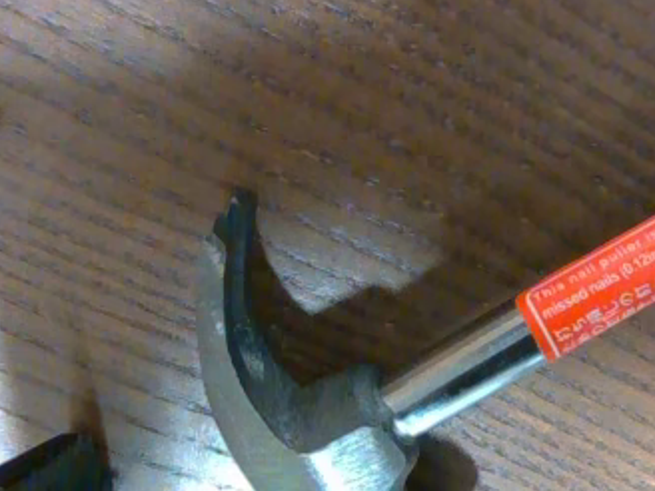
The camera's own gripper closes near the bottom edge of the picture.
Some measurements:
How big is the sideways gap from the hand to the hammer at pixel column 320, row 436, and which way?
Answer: Left by 11 mm.
